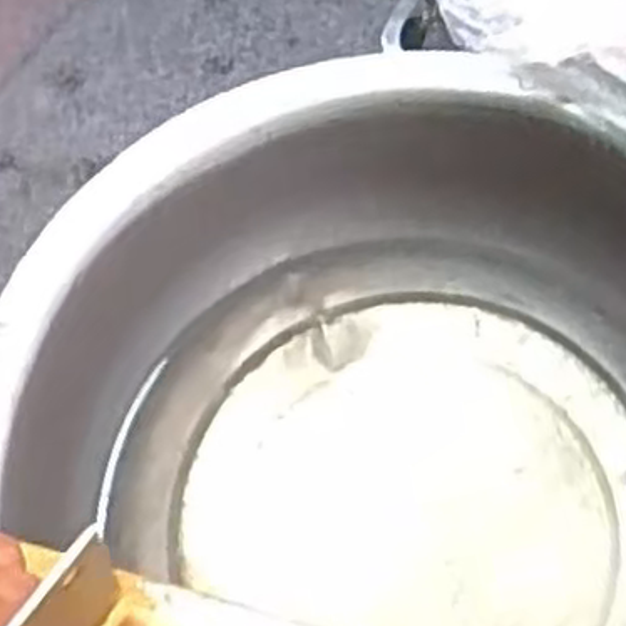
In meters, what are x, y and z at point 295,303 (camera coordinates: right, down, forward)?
(-0.010, -0.005, 0.660)

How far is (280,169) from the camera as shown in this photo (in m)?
0.61

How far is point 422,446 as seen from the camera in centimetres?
64.4

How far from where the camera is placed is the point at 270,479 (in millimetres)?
640

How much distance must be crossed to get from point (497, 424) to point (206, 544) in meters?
0.17

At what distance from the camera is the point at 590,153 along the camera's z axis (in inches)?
24.86

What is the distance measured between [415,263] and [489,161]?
2.76 inches

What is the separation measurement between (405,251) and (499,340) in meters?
0.07

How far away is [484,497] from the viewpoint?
0.64m

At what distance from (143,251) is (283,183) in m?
0.09

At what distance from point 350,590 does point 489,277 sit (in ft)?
0.63

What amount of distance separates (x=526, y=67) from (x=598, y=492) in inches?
9.14

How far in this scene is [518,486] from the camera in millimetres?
635

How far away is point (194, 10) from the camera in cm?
138.7

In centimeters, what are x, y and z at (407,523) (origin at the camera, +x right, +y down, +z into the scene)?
(5.2, 11.5, 63.6)

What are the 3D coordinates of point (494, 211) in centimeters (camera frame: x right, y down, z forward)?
(10.2, -5.7, 65.4)

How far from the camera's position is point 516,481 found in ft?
2.08

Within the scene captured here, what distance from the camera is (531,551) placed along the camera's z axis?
62.4cm
